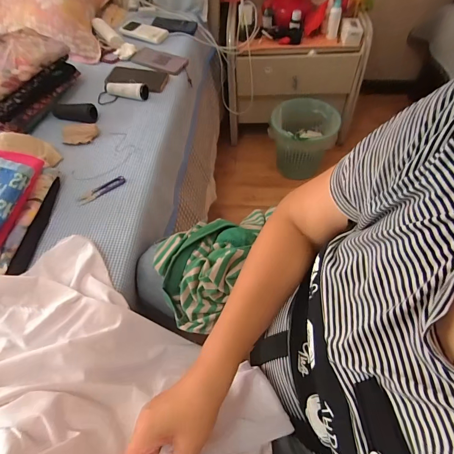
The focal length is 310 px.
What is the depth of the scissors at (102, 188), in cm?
64.3
